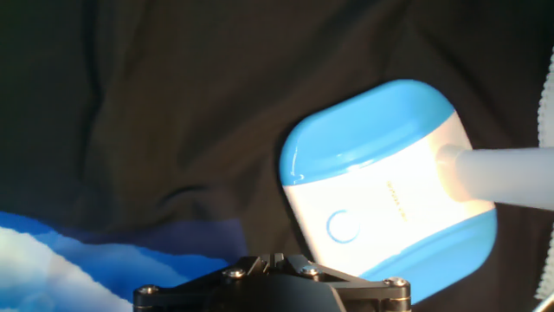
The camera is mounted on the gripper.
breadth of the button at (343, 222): 0.024 m
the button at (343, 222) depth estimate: 0.295 m
